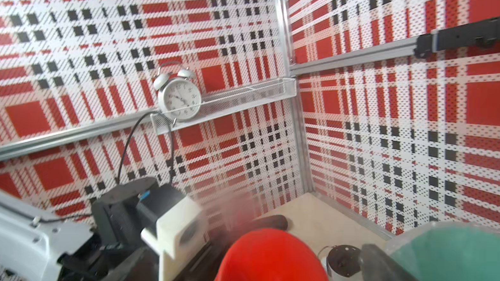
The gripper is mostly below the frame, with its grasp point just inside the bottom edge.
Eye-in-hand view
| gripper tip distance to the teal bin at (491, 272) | 11.6 inches |
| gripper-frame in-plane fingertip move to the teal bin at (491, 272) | 9.9 inches right / 5.1 inches down |
